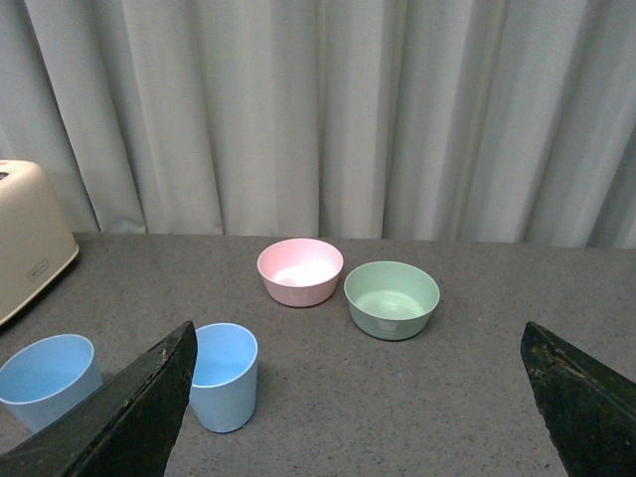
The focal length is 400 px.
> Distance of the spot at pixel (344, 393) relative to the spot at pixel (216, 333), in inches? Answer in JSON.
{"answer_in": 5.9}
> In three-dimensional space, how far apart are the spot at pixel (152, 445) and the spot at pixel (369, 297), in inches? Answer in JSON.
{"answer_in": 18.9}
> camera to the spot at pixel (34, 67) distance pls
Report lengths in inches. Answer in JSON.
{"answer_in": 22.4}
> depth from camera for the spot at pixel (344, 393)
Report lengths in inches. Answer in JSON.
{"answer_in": 16.6}
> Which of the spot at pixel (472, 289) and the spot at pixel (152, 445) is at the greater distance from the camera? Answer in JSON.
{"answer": "spot at pixel (472, 289)"}
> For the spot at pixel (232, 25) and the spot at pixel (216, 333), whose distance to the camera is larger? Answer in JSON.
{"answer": "spot at pixel (232, 25)"}
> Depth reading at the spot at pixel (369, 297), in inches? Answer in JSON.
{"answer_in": 21.5}
